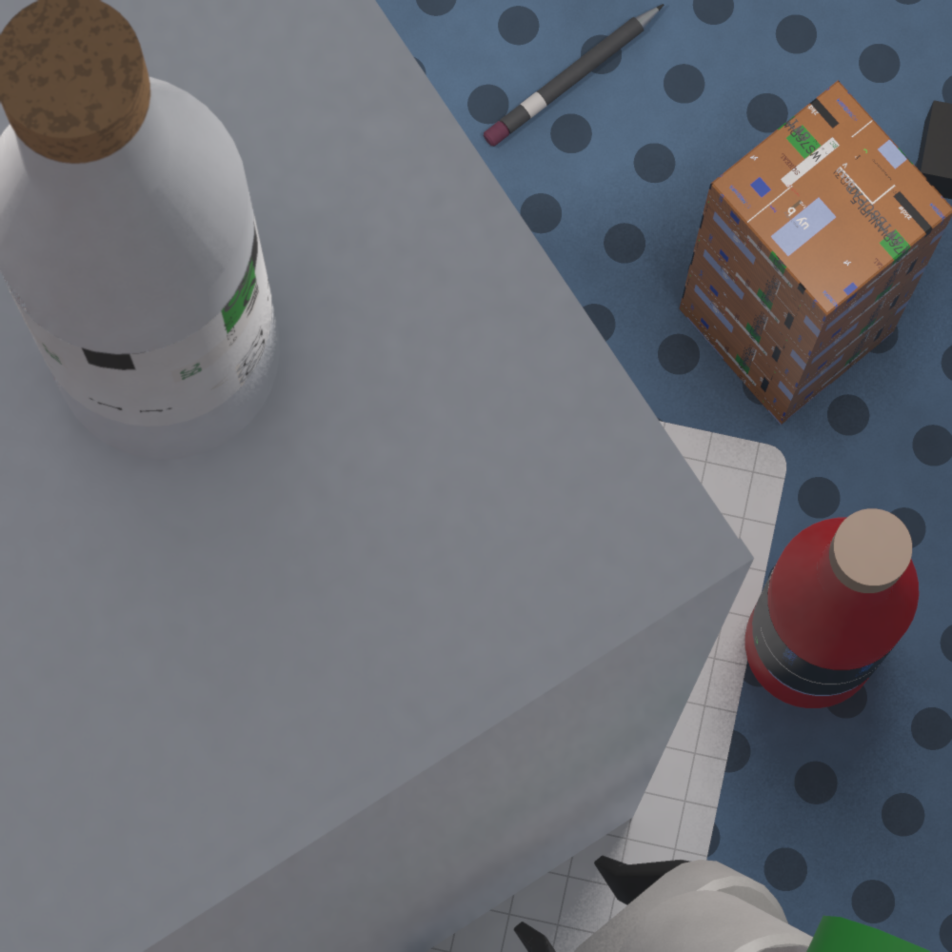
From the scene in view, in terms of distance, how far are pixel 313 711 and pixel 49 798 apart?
72mm

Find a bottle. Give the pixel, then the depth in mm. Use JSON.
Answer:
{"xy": [129, 237], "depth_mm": 726}

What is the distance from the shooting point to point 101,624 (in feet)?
2.887

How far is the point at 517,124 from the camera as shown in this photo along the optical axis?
1561 millimetres

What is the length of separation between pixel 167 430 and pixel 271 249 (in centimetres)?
7.0

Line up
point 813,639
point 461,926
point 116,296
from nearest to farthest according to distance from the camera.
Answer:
1. point 116,296
2. point 813,639
3. point 461,926

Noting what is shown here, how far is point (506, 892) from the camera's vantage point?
4.778ft

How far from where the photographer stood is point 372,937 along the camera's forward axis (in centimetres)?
124.8

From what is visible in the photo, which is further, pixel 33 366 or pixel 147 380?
pixel 33 366

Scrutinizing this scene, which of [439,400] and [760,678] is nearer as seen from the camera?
[439,400]

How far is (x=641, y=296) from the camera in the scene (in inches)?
61.08

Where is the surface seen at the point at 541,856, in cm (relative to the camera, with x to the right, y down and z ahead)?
(2.7, 15.6, 138.5)

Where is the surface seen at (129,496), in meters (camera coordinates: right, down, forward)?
(-0.091, 0.005, 0.887)

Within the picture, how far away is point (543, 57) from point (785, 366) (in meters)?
0.215

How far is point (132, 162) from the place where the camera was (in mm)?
696

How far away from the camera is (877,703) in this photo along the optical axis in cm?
151.3

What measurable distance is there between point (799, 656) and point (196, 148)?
2.319ft

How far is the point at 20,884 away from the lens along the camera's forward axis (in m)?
0.866

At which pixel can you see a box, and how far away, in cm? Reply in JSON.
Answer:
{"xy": [810, 251], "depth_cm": 134.9}
